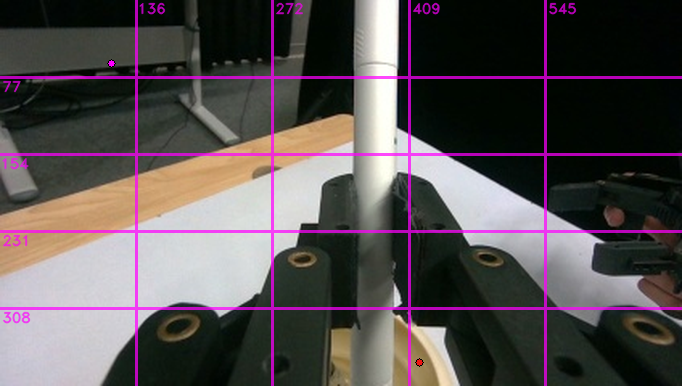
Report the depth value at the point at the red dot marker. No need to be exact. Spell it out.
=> one hundred eighty-four millimetres
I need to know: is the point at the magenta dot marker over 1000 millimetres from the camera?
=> yes
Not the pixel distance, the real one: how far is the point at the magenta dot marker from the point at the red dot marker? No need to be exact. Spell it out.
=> one thousand six hundred seventy millimetres
